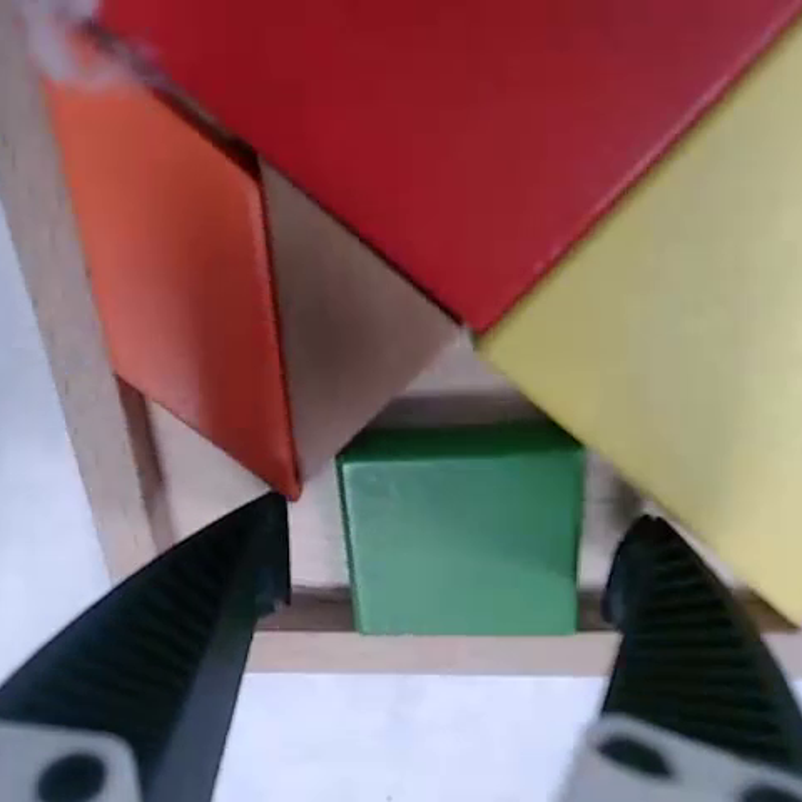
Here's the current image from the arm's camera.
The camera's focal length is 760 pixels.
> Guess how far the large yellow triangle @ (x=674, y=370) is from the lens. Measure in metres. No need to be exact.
0.11
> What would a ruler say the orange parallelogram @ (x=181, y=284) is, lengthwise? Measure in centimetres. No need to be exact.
6
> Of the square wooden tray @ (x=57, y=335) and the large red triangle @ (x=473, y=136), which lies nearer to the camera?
large red triangle
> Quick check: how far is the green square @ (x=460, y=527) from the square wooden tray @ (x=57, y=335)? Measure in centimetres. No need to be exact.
7
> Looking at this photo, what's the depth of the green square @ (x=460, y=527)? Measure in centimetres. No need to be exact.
13
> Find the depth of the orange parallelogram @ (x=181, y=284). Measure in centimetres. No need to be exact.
11
